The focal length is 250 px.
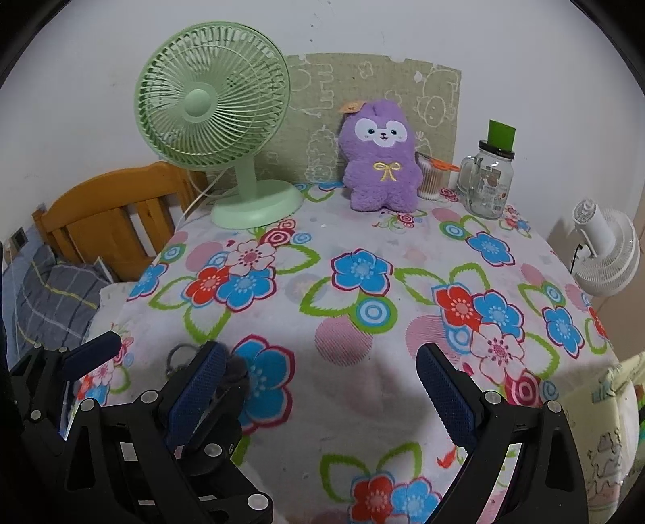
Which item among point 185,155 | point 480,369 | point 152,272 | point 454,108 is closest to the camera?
point 480,369

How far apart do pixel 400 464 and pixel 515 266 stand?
0.316 meters

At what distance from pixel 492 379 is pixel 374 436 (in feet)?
0.402

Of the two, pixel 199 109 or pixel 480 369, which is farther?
pixel 199 109

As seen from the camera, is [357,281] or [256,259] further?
[256,259]

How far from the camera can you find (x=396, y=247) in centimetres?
32.7

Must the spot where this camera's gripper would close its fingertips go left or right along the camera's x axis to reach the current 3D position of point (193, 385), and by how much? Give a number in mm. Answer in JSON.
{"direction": "left", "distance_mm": 49}

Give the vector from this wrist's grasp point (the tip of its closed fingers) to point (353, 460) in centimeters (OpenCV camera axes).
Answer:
(2.3, 9.7, 1.4)

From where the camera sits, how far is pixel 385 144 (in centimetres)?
35.5

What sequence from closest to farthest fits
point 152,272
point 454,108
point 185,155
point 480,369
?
point 480,369
point 185,155
point 152,272
point 454,108

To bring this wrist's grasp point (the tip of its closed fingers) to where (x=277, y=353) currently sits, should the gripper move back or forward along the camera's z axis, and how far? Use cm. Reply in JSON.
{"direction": "forward", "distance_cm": 8.7}

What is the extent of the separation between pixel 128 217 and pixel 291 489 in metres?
0.767

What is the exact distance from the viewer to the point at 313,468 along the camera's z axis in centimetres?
14.0

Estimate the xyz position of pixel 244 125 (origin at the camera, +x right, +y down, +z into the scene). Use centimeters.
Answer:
(-9.3, -18.5, 25.5)

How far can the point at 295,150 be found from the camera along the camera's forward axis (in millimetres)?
470

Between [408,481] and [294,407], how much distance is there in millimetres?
108

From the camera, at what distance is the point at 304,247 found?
33.5 cm

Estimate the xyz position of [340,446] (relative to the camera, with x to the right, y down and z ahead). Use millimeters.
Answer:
(15, 125, 153)

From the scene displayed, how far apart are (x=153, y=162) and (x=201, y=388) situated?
0.616 m

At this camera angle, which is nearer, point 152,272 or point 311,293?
point 311,293

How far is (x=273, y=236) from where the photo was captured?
360mm

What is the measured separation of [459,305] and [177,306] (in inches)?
12.82

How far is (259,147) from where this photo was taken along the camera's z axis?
0.970 ft

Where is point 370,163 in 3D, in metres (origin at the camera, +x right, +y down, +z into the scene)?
(0.080, -0.182, 0.364)

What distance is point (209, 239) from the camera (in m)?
0.368

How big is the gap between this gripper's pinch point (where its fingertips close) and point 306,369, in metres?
0.087

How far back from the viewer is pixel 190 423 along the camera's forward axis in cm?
7.1
